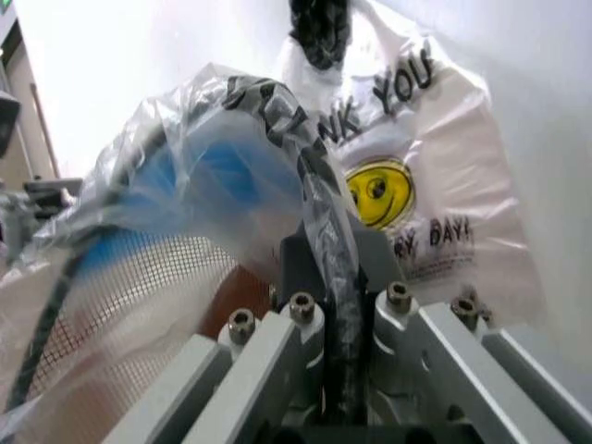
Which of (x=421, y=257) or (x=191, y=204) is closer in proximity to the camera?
(x=191, y=204)

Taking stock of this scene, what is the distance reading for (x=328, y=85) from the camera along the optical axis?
395 mm

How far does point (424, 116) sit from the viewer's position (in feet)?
1.077

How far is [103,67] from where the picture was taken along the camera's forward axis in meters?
0.653

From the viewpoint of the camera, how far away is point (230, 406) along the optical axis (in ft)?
0.199

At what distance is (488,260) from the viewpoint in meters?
0.304

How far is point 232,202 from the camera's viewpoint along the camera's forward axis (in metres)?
0.169

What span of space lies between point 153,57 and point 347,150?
0.421 meters

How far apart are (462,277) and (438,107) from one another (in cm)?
14.4

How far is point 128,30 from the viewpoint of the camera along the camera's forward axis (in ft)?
1.959

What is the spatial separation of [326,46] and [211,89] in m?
0.286

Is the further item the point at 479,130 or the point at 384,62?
the point at 384,62

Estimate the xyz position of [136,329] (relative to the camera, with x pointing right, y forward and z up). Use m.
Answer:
(-0.105, 0.202, -0.054)

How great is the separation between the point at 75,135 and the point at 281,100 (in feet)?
2.703

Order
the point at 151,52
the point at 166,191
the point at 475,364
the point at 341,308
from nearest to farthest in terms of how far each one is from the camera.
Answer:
1. the point at 475,364
2. the point at 341,308
3. the point at 166,191
4. the point at 151,52

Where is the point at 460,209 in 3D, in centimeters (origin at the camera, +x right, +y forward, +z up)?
(17.8, 31.8, 1.2)

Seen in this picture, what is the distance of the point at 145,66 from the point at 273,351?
642mm

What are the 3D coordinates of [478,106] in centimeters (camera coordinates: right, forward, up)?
(16.8, 26.9, 7.9)

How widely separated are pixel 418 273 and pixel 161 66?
0.526 meters

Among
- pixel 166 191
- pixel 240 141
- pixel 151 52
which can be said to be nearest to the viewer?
pixel 240 141

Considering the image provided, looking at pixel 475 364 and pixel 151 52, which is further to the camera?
pixel 151 52

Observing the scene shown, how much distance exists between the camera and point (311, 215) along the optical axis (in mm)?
112

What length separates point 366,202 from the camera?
1.252 feet
